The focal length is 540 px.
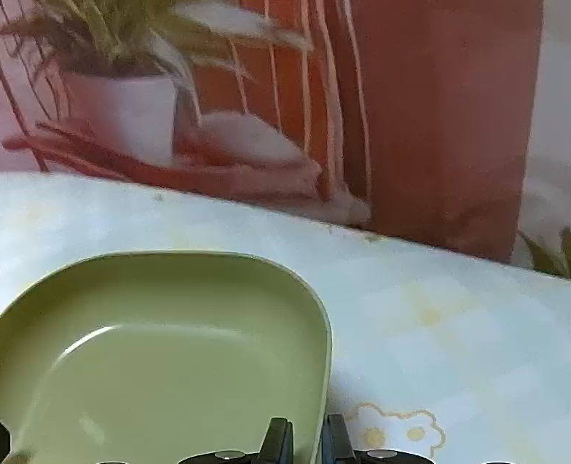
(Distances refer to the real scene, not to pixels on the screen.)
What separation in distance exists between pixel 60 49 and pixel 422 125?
0.332m

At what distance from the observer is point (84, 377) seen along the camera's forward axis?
19.8 cm

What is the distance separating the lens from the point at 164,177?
48.3 cm

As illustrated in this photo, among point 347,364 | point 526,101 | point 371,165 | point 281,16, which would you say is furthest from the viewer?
point 371,165

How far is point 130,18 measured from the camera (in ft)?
1.284

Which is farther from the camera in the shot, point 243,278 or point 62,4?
point 62,4

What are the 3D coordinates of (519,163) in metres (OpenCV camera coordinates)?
(0.146, -0.046, 0.320)

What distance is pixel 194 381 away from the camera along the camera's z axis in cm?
19.3

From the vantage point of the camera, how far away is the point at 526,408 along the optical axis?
0.221 m

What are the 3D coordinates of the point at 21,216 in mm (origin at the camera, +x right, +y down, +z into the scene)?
(-219, -18, 416)

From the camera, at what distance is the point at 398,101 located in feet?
1.116

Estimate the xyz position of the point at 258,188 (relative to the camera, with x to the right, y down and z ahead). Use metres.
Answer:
(-0.022, -0.036, 0.446)

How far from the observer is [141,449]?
6.92 inches

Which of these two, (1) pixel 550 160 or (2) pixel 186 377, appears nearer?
(2) pixel 186 377

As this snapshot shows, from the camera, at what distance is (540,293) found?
277 millimetres

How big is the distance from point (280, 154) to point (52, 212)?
0.187 meters

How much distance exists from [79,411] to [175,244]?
0.173 metres

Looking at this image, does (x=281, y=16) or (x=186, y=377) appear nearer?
(x=186, y=377)

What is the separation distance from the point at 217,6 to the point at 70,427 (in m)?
0.284

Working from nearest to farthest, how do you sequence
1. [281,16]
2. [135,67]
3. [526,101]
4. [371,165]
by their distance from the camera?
1. [526,101]
2. [281,16]
3. [371,165]
4. [135,67]

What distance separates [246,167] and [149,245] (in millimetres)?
120

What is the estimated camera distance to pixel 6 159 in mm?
645
